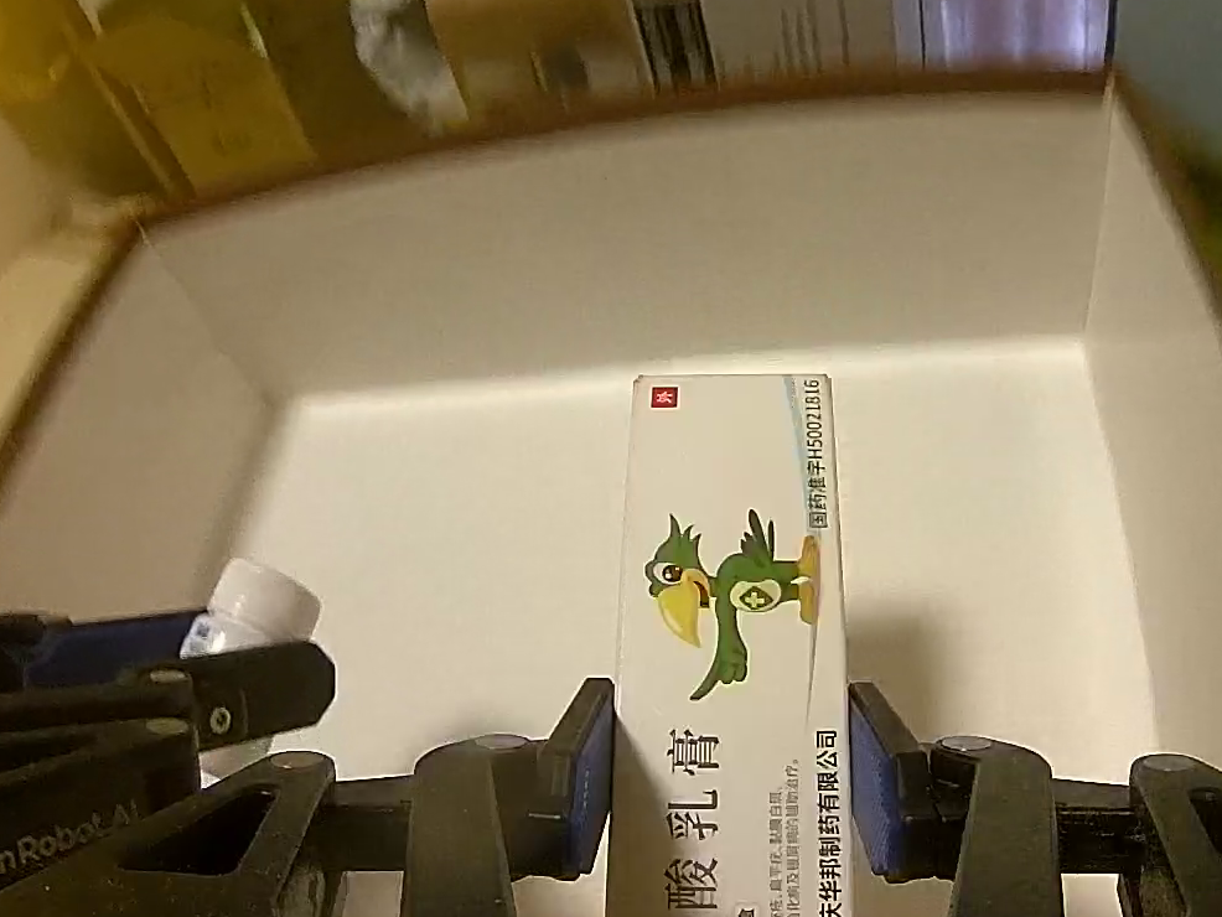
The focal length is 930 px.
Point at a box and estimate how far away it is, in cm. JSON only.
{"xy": [729, 851], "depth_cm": 12.3}
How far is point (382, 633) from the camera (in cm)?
30.0
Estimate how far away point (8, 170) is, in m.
1.109
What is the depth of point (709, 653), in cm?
13.6
